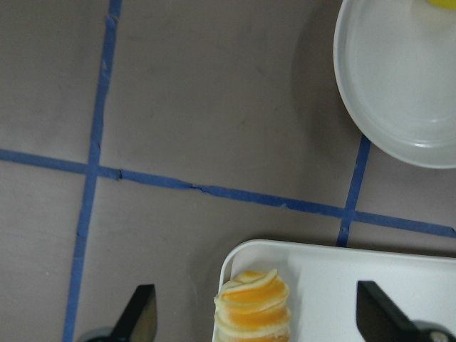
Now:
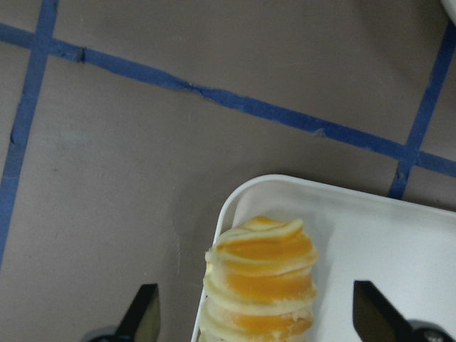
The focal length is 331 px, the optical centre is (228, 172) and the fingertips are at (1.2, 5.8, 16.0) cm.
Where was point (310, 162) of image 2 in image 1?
[280, 227]
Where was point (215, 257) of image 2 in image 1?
[220, 302]
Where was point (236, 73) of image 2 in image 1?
[223, 174]
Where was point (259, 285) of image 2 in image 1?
[250, 318]
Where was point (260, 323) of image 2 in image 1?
out of view
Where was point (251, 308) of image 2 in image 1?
[245, 334]
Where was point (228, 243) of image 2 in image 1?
[227, 293]
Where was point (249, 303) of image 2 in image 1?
[244, 331]
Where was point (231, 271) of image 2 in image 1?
[231, 311]
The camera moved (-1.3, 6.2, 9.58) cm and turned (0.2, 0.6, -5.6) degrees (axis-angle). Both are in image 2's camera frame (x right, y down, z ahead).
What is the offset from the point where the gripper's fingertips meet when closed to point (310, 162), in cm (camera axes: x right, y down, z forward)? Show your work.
Match in image 1: (280, 227)
Lens distortion: small
With the camera's turn undone = (280, 227) rotated by (-0.2, -0.6, 5.6) degrees = (271, 233)
Disparity in y = 233 − 162 = 71 px
Pixels from centre = 233 − 172 = 61 px
Depth = (focal length × move down − pixels from centre × move ahead) ÷ disparity = (331 × 6.2 − 61 × 9.58) ÷ 71 = (2052.2 − 584.38) ÷ 71 = 1467.82 ÷ 71 = 20.7 cm
Right of the camera = (x − centre x) × depth ÷ focal length = (310 − 228) × 20.7 ÷ 331 = 5.1 cm
Down from the camera = (y − centre y) × depth ÷ focal length = (162 − 172) × 20.7 ÷ 331 = -0.6 cm
Offset = (right, down, depth) − fingertips = (5.1, -0.6, 20.7) − (1.2, 5.8, 16.0) = (3.9, -6.4, 4.7) cm
Is that point where the fingertips would close? no
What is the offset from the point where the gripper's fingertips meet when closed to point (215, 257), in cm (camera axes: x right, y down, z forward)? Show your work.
Match in image 1: (220, 302)
Lens distortion: small
With the camera's turn undone = (220, 302) rotated by (-0.2, -0.6, 5.6) degrees = (204, 302)
Disparity in y = 302 − 257 = 45 px
Pixels from centre = 302 − 172 = 130 px
Depth = (focal length × move down − pixels from centre × move ahead) ÷ disparity = (331 × 6.2 − 130 × 9.58) ÷ 45 = (2052.2 − 1245.4) ÷ 45 = 806.8 ÷ 45 = 17.9 cm
Right of the camera = (x − centre x) × depth ÷ focal length = (215 − 228) × 17.9 ÷ 331 = -0.7 cm
Down from the camera = (y − centre y) × depth ÷ focal length = (257 − 172) × 17.9 ÷ 331 = 4.6 cm
Offset = (right, down, depth) − fingertips = (-0.7, 4.6, 17.9) − (1.2, 5.8, 16.0) = (-1.9, -1.2, 1.9) cm
Is that point where the fingertips would close? no
